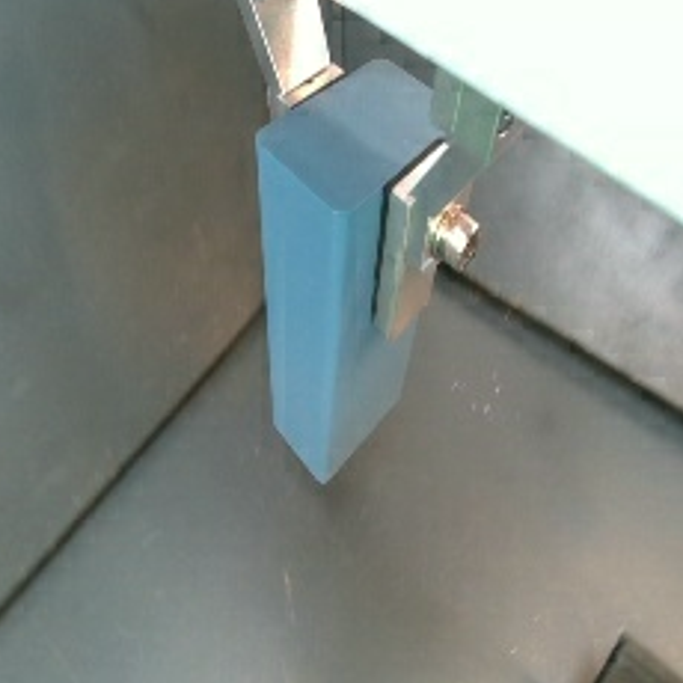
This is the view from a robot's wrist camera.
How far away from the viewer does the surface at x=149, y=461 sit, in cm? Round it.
roughly 23 cm
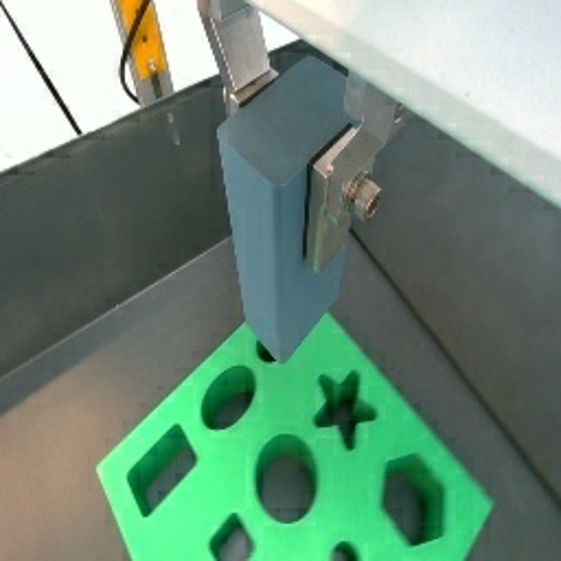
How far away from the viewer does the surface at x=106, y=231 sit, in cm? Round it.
roughly 37 cm
